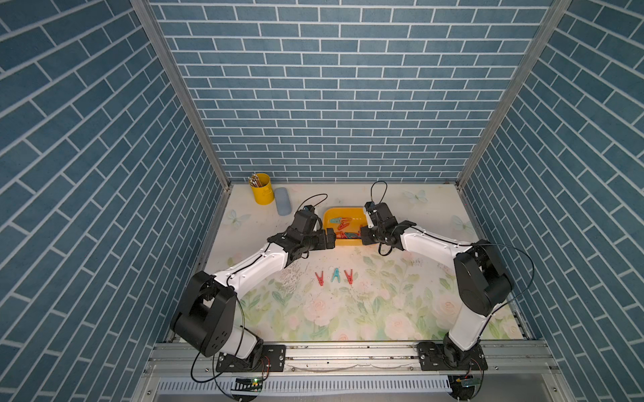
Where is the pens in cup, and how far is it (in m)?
(254, 181), 1.000 m
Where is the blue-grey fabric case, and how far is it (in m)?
(283, 203), 1.120 m
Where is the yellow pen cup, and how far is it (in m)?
(264, 194), 1.077 m
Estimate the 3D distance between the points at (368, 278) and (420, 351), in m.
0.282
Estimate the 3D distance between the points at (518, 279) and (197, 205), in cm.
127.2
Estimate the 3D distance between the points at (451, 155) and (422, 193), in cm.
21.5
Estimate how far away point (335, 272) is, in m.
0.922
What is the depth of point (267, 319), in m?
0.829
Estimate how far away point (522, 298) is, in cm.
87.9
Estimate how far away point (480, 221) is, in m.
1.134
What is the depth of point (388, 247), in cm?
100.5
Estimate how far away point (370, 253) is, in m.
0.988
